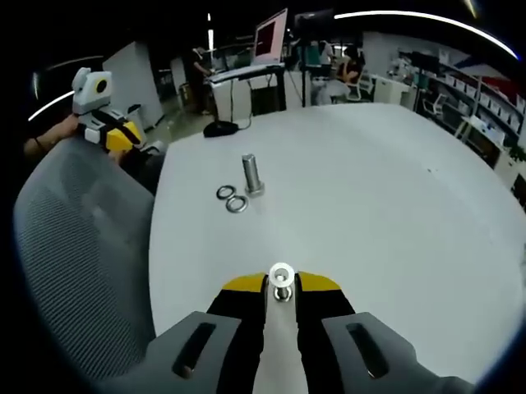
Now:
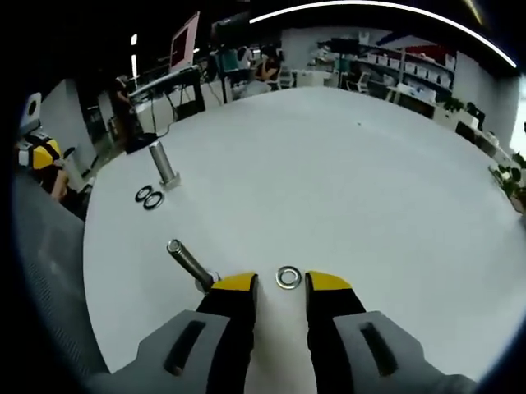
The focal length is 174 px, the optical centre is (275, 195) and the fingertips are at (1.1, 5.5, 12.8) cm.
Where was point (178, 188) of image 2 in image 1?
[262, 197]
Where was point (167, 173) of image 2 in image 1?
[254, 183]
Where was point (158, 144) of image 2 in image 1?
[252, 159]
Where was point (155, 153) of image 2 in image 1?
[247, 166]
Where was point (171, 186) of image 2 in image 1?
[256, 195]
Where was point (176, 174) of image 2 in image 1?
[262, 184]
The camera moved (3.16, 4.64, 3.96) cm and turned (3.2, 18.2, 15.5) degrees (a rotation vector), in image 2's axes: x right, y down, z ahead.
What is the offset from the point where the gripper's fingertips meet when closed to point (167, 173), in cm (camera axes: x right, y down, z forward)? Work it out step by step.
In image 1: (254, 183)
Lens distortion: too large to triangulate
Depth by eye ≈ 20.1 cm
Right of the camera ≈ -14.6 cm
Down from the camera ≈ -3.0 cm
From the fingertips = (right, down, depth) - fingertips = (-14.6, -3.0, 20.1) - (1.1, 5.5, 12.8) = (-15.7, -8.5, 7.3) cm
Would closing now pinch that exact spot? no
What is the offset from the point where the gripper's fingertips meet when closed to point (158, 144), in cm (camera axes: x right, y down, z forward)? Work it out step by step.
In image 1: (252, 159)
Lens distortion: too large to triangulate
Depth by eye ≈ 17.5 cm
Right of the camera ≈ -14.7 cm
Down from the camera ≈ -6.5 cm
From the fingertips = (right, down, depth) - fingertips = (-14.7, -6.5, 17.5) - (1.1, 5.5, 12.8) = (-15.8, -12.0, 4.7) cm
Would closing now pinch that exact spot? no
